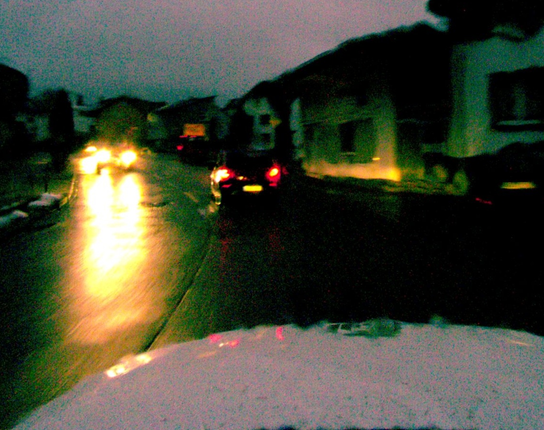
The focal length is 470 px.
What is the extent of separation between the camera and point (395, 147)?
15.2 m

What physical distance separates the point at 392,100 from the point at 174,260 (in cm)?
1056

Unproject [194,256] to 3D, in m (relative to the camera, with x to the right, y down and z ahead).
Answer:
(-1.05, 0.55, 7.28)

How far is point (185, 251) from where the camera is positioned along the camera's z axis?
756 cm

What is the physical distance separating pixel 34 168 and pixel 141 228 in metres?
5.79

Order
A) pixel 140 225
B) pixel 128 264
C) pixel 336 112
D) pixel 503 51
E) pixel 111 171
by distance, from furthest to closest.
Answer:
pixel 111 171, pixel 336 112, pixel 503 51, pixel 140 225, pixel 128 264

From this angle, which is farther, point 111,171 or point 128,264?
point 111,171

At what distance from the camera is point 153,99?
45987mm

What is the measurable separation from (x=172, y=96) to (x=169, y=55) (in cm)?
391

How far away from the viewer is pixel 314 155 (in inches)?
885

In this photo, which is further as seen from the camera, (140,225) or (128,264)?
(140,225)

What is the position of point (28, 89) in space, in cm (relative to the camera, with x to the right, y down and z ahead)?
(-1516, -811, 3217)

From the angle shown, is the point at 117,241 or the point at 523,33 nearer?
the point at 117,241

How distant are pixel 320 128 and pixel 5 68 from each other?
28.1 m

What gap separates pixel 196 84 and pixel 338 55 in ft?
111

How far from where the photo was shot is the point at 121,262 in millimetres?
7276

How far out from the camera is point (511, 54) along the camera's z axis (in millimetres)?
10943

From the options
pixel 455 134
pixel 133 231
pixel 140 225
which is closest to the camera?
pixel 133 231

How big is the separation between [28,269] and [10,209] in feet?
17.2

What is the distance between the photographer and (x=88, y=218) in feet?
38.2

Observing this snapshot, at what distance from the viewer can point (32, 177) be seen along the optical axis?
44.4 ft

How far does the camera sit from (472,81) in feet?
39.1

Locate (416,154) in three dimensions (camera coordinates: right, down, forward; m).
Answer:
(4.85, -1.98, 14.92)
